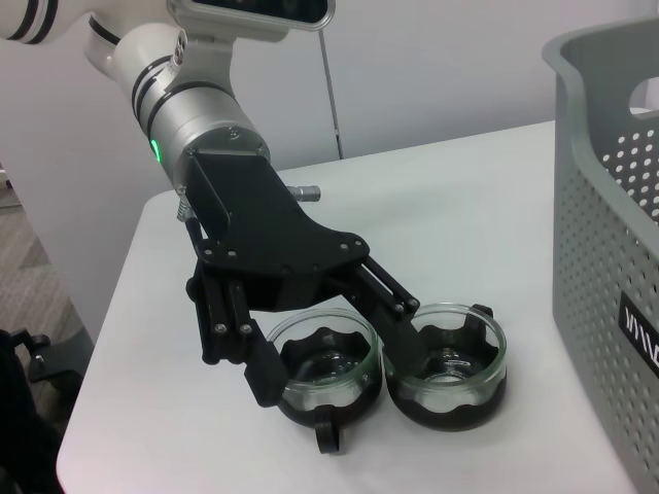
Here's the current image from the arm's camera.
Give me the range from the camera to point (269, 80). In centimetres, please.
The depth is 72.8 centimetres.
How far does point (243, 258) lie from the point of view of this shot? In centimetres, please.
The depth is 27.8 centimetres.
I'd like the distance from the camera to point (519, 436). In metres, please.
Point (519, 436) sits about 0.374 metres away.
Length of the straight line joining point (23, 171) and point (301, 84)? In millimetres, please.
Roughly 355 millimetres in a straight line.
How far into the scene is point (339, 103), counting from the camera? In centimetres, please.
Roughly 74.8 centimetres.
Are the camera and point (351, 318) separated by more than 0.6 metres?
Nope.
